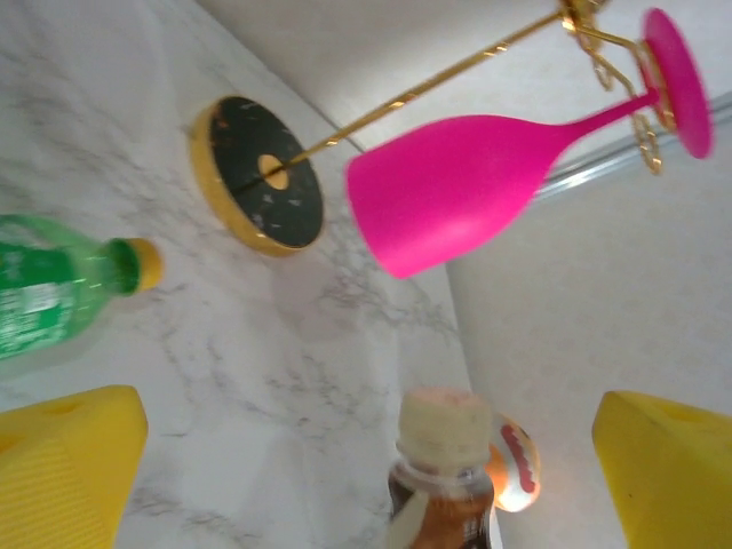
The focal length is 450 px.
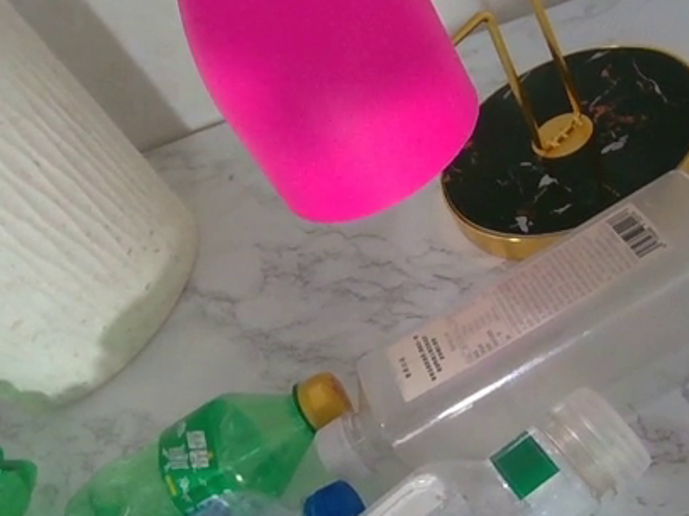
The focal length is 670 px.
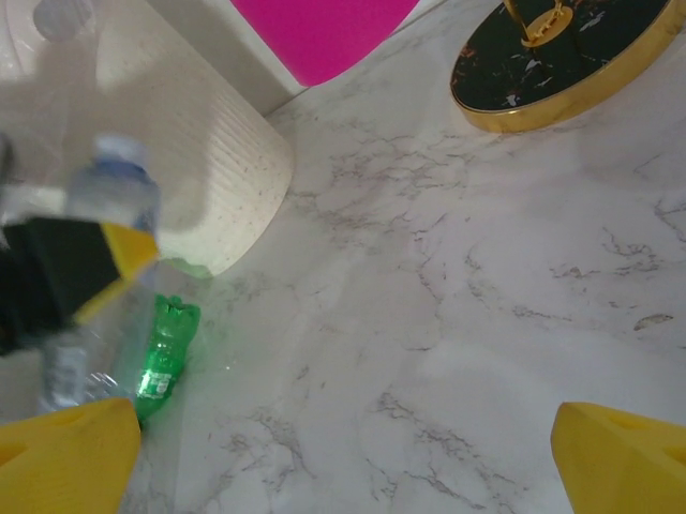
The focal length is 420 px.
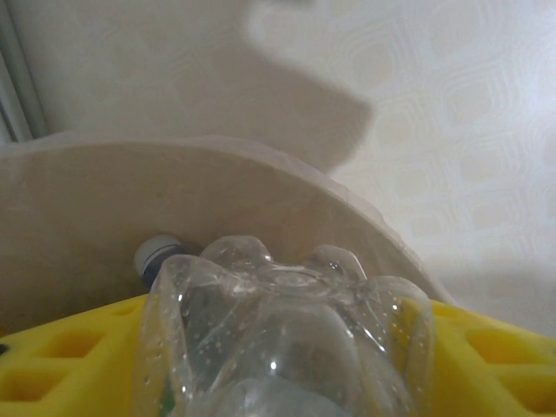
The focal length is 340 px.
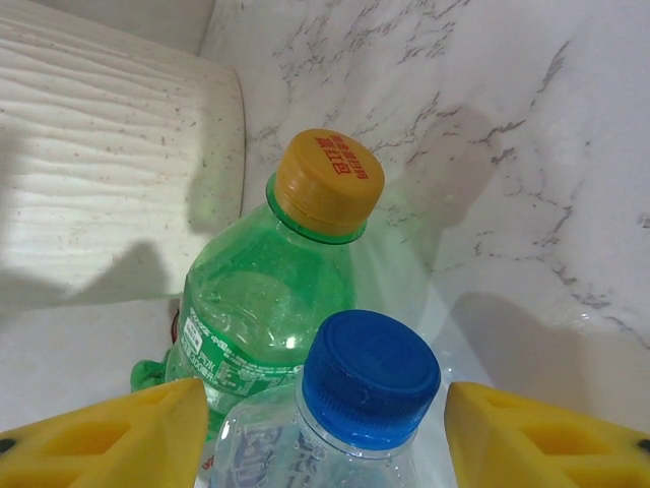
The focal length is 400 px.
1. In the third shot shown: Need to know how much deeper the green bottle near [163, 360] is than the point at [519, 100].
0.146 meters.
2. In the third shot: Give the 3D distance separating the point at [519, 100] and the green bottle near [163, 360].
0.393 meters.
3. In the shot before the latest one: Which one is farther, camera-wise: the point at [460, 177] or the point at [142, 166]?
The point at [460, 177].
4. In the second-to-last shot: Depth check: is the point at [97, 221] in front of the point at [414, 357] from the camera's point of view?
No.
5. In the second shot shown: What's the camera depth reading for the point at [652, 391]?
0.284 meters.
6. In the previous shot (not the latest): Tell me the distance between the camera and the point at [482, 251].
0.279 meters.
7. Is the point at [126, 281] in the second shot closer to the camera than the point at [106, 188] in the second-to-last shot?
No.
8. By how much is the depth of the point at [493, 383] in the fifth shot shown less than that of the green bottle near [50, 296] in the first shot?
0.082 meters.
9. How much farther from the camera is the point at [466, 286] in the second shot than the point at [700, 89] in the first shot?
0.187 meters.
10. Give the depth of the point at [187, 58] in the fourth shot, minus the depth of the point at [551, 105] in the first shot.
-0.377 meters.
